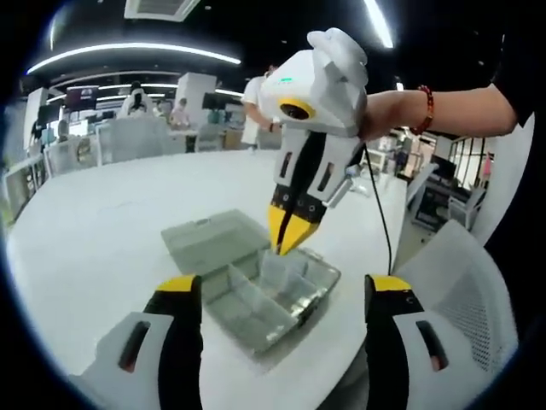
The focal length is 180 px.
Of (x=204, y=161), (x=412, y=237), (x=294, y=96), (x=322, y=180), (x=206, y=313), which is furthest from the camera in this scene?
(x=412, y=237)

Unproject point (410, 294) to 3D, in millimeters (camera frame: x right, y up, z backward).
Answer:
(75, -55, -73)

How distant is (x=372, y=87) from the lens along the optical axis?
352.3cm

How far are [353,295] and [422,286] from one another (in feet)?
0.379

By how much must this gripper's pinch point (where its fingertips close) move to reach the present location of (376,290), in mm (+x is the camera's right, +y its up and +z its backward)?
(59, -4, 38)

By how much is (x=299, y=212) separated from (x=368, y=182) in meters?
0.993

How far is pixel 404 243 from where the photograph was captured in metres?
1.823

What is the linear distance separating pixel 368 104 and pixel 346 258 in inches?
11.19

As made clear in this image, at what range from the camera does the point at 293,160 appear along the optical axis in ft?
0.559

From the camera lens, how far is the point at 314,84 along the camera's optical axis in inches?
3.71

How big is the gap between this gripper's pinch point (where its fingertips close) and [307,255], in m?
0.148

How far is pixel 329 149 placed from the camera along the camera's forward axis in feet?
0.490

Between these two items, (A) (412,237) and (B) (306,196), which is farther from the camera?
(A) (412,237)

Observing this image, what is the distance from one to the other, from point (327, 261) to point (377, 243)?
0.170m

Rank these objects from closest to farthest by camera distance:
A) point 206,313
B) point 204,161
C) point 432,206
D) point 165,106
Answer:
point 206,313, point 204,161, point 432,206, point 165,106

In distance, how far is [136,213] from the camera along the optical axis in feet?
1.111

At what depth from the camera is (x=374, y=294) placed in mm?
84

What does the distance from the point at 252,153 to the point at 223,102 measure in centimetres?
297.7

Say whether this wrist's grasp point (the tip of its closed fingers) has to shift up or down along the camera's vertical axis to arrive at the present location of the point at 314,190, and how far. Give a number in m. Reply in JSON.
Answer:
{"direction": "up", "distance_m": 0.058}

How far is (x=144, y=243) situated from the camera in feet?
0.866

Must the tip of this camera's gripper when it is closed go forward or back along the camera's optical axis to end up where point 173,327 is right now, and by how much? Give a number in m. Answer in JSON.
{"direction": "back", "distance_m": 0.074}

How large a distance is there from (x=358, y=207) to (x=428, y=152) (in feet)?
15.693

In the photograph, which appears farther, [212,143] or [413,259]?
[212,143]

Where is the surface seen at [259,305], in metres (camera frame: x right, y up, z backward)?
(-0.025, -0.126, -0.186)

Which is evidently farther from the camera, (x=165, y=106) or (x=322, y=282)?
(x=165, y=106)

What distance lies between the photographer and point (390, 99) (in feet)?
0.511

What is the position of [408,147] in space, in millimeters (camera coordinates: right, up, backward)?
(3428, 1375, -3878)
